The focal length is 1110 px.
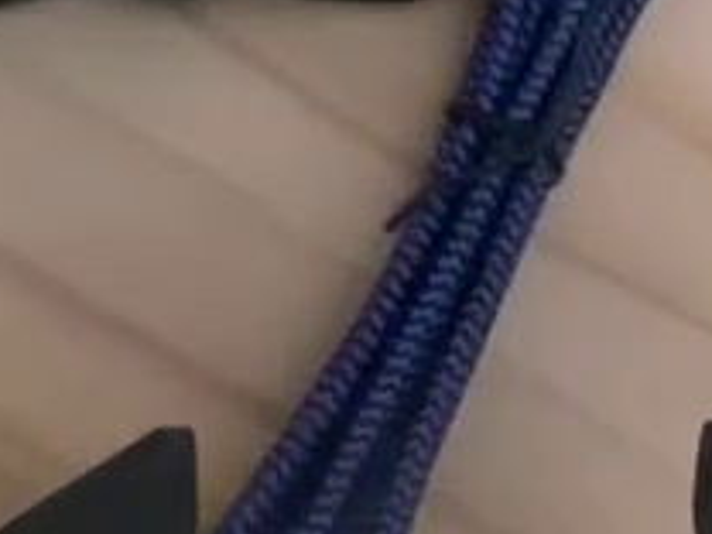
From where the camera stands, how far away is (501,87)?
144mm

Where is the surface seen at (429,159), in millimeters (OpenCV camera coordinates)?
(10, -14, 150)

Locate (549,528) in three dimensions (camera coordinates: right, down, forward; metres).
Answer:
(0.027, 0.036, 0.153)

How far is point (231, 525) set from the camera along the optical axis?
0.134 m

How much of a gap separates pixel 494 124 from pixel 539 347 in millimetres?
32

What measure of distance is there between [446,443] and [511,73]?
0.050 meters

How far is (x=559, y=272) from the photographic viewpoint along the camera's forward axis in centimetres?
15.4

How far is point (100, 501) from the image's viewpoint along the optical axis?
0.084 meters

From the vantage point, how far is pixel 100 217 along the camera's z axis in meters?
0.142

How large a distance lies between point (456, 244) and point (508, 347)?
2.0 centimetres

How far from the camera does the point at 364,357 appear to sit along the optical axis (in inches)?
5.47

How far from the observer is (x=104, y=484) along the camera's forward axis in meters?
0.087

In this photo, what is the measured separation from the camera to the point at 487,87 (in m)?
0.144

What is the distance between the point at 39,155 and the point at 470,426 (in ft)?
0.219
